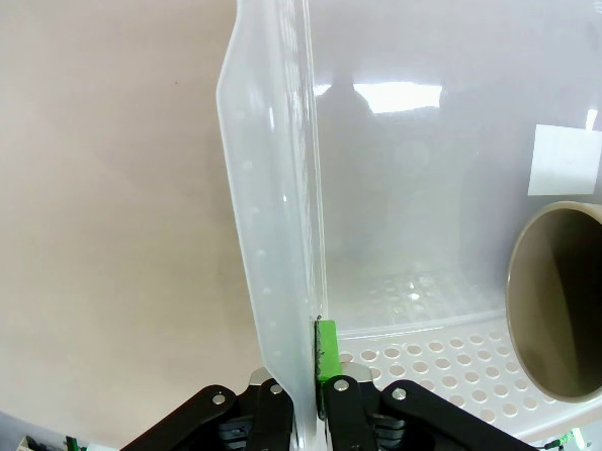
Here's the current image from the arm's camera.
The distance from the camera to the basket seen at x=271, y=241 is 7.9 cm.
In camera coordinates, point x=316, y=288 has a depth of 18.0 cm.
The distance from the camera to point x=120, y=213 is 17.3 cm.
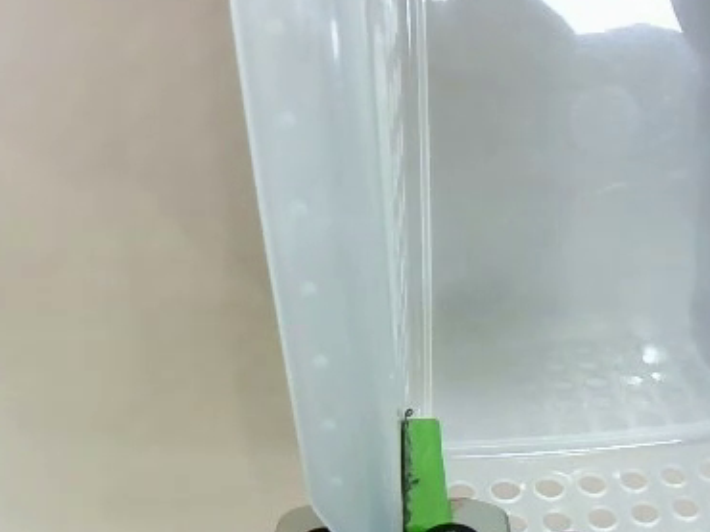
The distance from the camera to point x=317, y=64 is 7.2 cm.
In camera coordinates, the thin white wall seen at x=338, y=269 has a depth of 8.0 cm.
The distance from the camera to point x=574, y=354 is 20.2 cm.
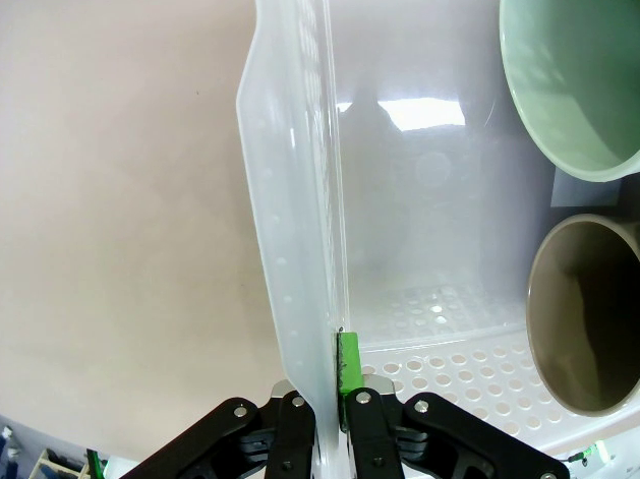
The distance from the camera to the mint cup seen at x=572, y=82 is 14.1 cm.
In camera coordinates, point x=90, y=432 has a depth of 27.1 cm.
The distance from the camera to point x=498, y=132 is 15.9 cm.
